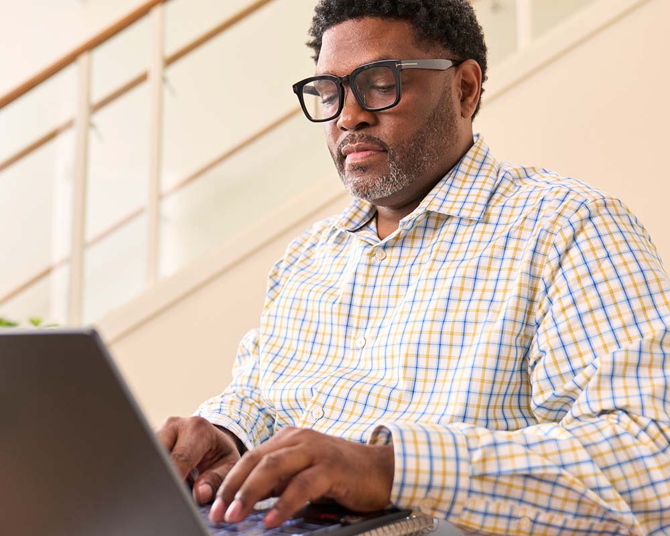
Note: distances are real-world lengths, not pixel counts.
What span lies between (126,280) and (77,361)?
2.06 meters

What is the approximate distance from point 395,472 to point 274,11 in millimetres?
2021

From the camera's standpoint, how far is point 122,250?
2.56m

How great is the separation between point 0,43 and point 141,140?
192 centimetres

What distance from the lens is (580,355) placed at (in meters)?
0.89

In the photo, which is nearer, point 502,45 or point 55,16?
point 502,45

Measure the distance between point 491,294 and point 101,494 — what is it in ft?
2.01

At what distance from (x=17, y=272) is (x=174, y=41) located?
3.14ft

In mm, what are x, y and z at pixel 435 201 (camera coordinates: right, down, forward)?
(150, -100, 1173)

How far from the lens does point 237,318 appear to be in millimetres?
2211

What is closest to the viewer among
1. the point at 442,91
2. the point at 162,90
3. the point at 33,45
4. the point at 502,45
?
the point at 442,91

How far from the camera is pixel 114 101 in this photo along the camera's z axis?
8.50 feet

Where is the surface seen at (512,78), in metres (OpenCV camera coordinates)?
(0.45, -0.48, 2.01)

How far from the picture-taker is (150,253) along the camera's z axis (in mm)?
2469

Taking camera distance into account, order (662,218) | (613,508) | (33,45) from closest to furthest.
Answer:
1. (613,508)
2. (662,218)
3. (33,45)

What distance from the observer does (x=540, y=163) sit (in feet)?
6.34

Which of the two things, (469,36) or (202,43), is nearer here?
(469,36)

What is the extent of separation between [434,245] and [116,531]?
2.23ft

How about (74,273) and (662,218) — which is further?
(74,273)

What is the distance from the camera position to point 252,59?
8.18 ft

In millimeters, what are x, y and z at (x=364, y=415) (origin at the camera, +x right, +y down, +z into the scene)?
(40, 200, 1065)

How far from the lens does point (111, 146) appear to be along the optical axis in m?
2.56

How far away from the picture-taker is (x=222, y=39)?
2553 millimetres
